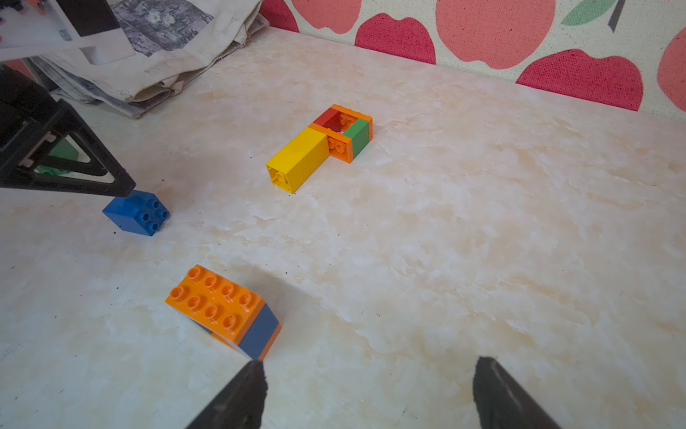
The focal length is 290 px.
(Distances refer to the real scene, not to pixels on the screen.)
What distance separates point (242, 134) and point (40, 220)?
243 millimetres

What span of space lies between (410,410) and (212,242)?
0.803 ft

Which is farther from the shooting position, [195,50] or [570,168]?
[195,50]

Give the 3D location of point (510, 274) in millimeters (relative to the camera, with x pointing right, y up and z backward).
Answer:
(163, -54, -267)

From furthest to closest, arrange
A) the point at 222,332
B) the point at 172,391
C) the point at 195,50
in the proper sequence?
the point at 195,50 → the point at 172,391 → the point at 222,332

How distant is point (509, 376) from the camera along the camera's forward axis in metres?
0.082

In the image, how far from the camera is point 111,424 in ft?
0.755

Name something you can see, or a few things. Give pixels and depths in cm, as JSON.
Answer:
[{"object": "orange-and-blue block", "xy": [220, 304], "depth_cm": 21.5}, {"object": "green brick", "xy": [59, 155], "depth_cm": 21.3}]

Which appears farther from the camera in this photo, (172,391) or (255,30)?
(255,30)

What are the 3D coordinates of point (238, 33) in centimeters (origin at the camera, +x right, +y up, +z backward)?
(-20.3, 33.0, -58.3)

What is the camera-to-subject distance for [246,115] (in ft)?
1.524

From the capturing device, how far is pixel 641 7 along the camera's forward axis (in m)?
0.357

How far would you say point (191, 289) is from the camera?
225mm

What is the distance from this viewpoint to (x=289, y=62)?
56.9cm

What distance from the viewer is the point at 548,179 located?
1.098 feet

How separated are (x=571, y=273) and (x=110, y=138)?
2.002 feet

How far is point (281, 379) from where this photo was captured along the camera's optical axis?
235 mm

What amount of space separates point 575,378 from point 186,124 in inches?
21.52
